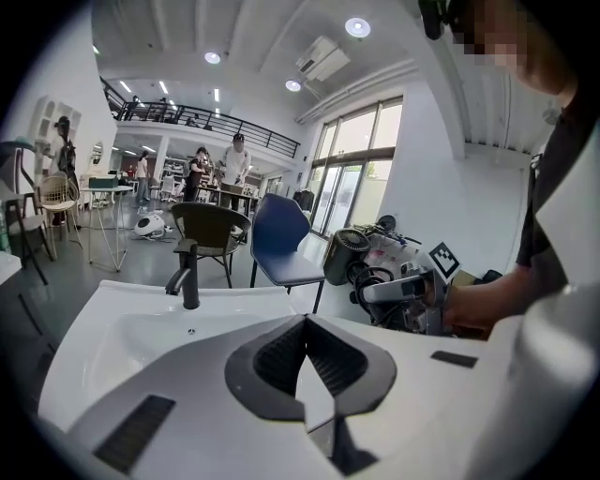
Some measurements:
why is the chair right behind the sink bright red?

It isn't red, the chairs behind the sink are dark blue and brownish.

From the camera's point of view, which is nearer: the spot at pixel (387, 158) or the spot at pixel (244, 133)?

Out of the spot at pixel (387, 158) and the spot at pixel (244, 133), closest to the camera is the spot at pixel (387, 158).

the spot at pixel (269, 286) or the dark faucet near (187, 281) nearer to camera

When the spot at pixel (269, 286) and the dark faucet near (187, 281) are compared by distance to the camera, the closer is the dark faucet near (187, 281).

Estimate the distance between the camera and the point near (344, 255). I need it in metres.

The distance between the lens and the point near (344, 255) is 0.24 m.

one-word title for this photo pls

Workshop

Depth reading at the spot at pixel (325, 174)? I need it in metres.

The distance from the camera to the spot at pixel (325, 174) is 4.48 m.

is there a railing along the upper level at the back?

Yes, there is.

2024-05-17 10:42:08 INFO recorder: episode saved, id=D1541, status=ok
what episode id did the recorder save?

D1541

